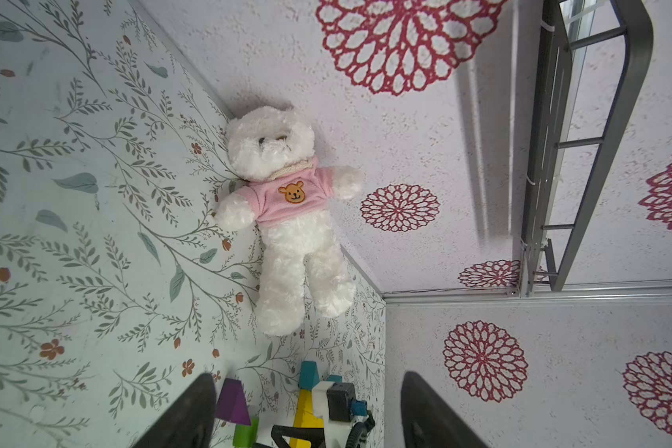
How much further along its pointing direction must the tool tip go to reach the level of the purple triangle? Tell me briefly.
5.1 inches from the fingertips.
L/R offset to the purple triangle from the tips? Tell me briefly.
From here, 3.7 inches to the left.
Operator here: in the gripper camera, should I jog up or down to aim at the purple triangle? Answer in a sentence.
That's a move down.
